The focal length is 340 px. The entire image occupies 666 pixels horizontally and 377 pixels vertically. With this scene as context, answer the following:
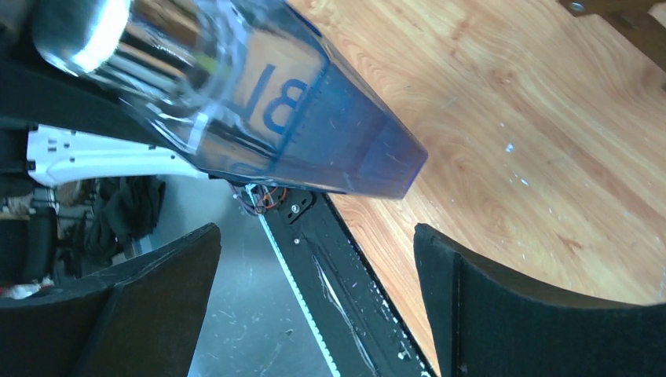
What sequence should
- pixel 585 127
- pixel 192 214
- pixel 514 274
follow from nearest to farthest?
pixel 514 274 → pixel 585 127 → pixel 192 214

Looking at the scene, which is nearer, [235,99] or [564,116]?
[235,99]

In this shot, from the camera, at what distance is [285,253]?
547 millimetres

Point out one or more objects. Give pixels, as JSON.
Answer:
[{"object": "bottle", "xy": [298, 118]}]

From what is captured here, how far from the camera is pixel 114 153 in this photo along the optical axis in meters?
0.407

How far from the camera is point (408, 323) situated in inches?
16.45

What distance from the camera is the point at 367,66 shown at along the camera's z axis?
1.657 feet

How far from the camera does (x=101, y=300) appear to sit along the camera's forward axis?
71 mm

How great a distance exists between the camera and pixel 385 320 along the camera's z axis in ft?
1.435

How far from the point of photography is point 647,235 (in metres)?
0.301

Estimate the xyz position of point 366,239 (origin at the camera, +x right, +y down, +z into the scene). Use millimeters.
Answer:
(51, 74, 467)

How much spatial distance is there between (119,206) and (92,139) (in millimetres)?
428

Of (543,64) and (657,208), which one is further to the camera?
(543,64)

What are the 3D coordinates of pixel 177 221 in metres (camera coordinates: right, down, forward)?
(-0.338, 0.077, 0.749)

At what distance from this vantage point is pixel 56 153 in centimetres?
38.3

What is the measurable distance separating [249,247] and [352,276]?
0.217 metres
